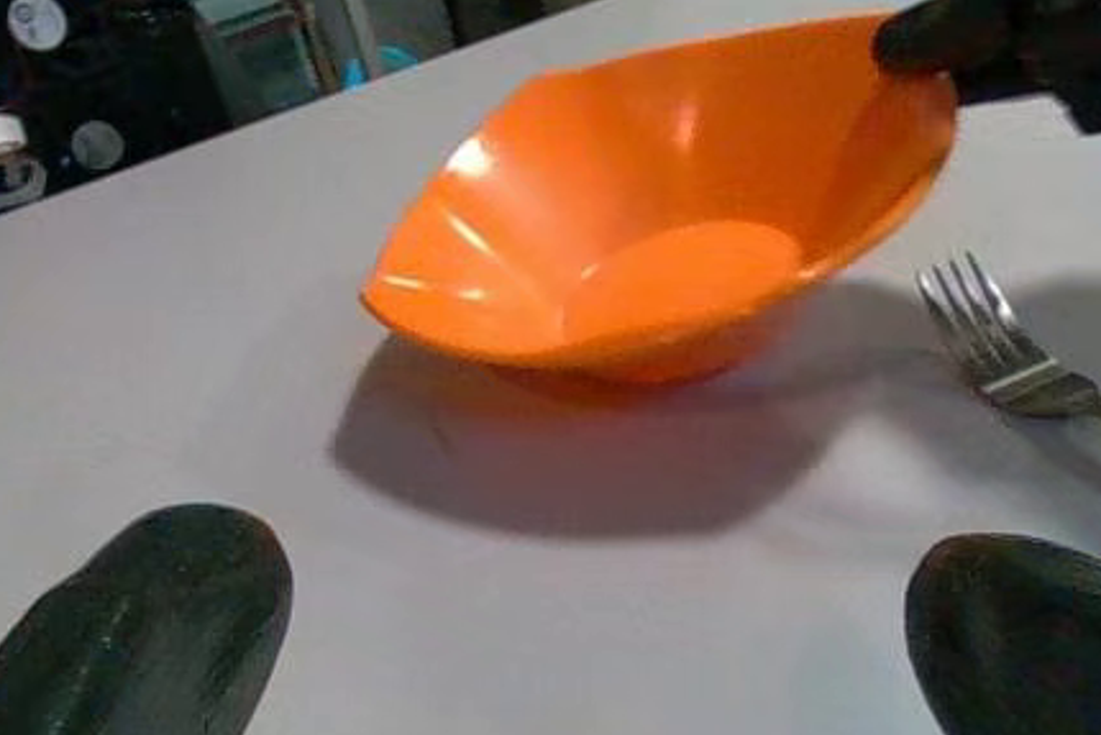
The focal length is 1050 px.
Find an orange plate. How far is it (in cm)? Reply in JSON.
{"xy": [615, 231], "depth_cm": 40.5}
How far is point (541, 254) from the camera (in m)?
0.397
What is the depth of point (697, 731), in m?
0.231
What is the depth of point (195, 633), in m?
0.080
